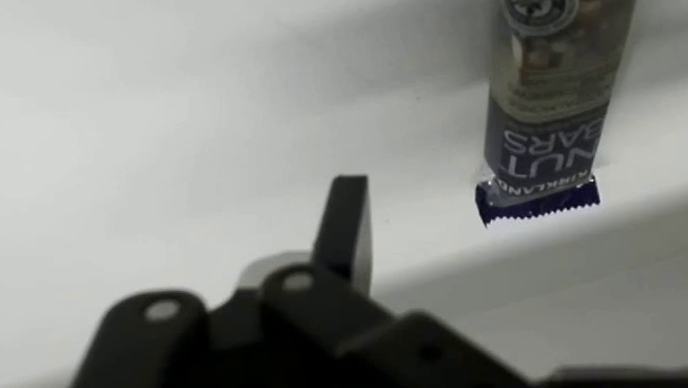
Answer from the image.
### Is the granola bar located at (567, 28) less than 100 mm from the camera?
no

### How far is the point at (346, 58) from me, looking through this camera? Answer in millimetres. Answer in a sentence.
Along the camera's viewing axis, the point at (346, 58) is 194 mm out.

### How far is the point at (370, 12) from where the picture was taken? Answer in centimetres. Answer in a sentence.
Looking through the camera, the point at (370, 12) is about 18.0 cm away.

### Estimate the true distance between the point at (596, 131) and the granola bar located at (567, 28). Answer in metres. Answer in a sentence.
Measured in 3D, the distance from the point at (596, 131) to the granola bar located at (567, 28) is 0.054 m.

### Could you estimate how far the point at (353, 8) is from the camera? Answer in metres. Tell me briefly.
The depth of the point at (353, 8) is 0.178 m.

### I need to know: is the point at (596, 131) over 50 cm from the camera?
no

